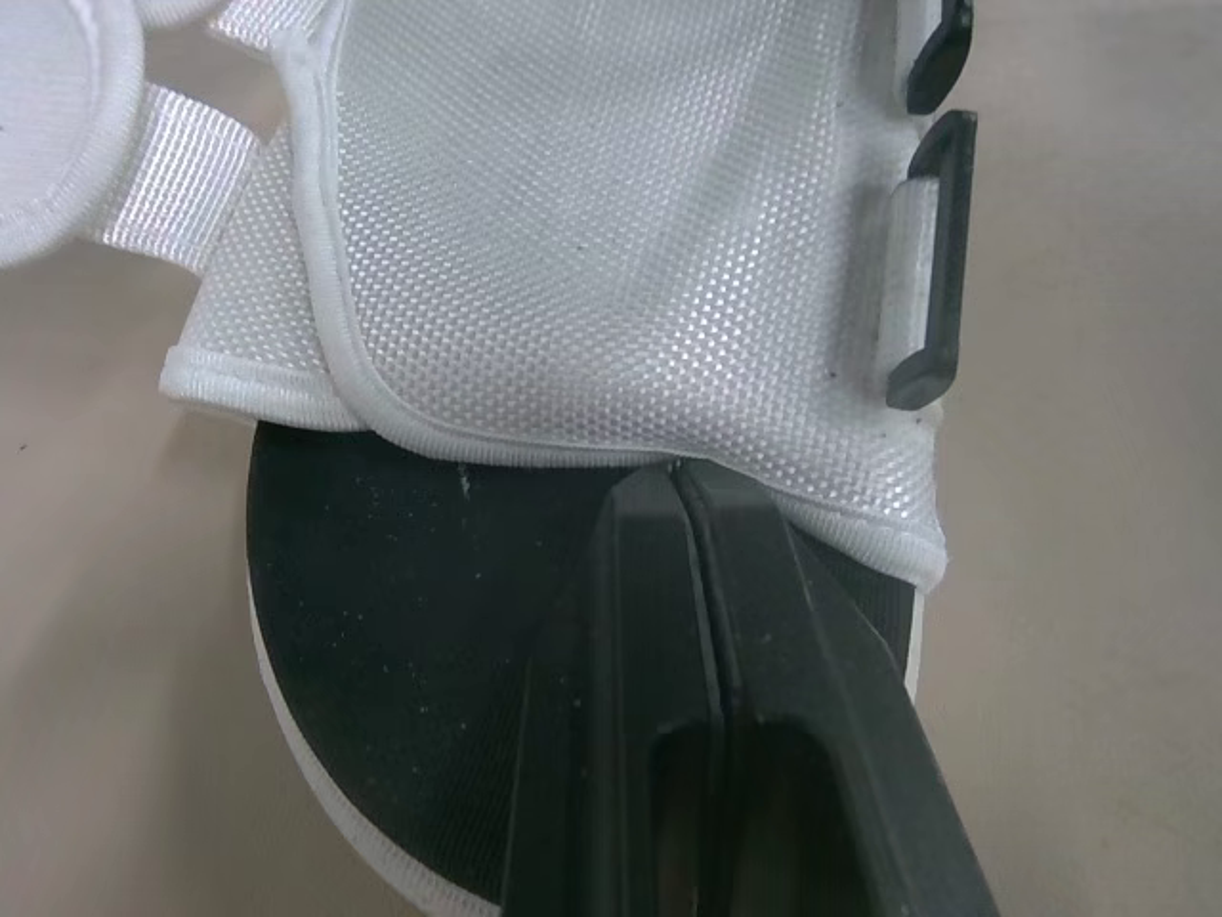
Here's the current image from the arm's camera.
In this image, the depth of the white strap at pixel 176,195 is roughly 11 centimetres.
